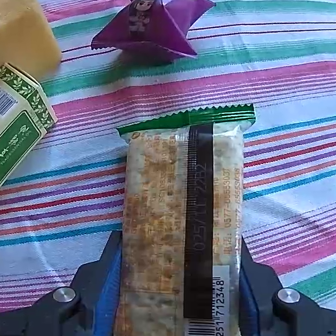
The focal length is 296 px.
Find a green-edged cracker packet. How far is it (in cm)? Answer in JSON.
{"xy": [181, 208], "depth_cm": 10.8}
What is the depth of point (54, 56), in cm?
16.2
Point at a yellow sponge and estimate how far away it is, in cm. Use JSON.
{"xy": [8, 21], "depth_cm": 12.3}
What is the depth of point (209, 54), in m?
0.190
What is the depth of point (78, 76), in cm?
18.0
